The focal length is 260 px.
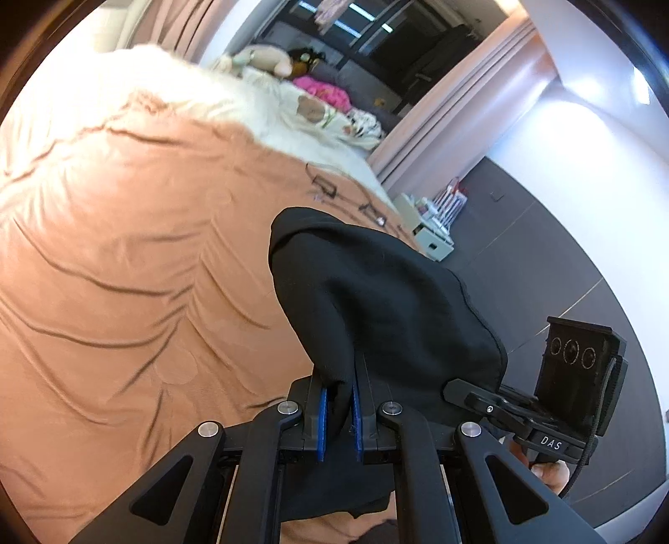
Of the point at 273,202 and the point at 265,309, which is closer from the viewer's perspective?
the point at 265,309

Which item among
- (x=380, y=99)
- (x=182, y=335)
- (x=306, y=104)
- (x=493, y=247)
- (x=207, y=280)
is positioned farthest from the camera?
(x=380, y=99)

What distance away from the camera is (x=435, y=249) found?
5.408 feet

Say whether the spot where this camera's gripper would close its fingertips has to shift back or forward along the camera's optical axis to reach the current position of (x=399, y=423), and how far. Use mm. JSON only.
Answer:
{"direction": "back", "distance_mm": 62}

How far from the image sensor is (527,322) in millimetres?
1185

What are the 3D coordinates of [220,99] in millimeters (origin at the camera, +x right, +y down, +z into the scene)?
(-384, -635, 620)

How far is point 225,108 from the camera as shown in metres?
0.63

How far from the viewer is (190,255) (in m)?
0.35

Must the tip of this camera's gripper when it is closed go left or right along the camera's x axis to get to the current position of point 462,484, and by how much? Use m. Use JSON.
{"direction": "right", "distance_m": 0.034}

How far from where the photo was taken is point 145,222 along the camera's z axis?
0.32 meters

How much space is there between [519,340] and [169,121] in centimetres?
186.5

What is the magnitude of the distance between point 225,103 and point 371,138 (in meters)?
1.09

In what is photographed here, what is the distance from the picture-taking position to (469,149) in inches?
57.29

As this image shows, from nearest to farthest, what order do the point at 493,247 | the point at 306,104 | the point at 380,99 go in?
the point at 306,104 → the point at 493,247 → the point at 380,99

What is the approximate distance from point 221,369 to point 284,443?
9.81 inches

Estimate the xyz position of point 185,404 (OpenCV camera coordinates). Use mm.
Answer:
(-162, 124, 223)

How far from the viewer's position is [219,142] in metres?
0.57

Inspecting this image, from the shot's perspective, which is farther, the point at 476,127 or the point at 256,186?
the point at 476,127

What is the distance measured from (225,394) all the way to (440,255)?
5.673 ft

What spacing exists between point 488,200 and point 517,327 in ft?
2.98

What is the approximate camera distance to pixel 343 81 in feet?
4.38

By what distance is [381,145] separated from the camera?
143.8 centimetres

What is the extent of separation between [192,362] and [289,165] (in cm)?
66.5

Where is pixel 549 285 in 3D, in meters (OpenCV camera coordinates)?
(1.248, -0.025, 1.109)

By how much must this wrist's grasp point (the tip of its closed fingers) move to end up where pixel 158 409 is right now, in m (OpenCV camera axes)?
(-0.184, 0.090, 0.068)

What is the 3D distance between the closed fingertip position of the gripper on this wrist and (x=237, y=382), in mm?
203

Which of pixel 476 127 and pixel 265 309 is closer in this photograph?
pixel 265 309
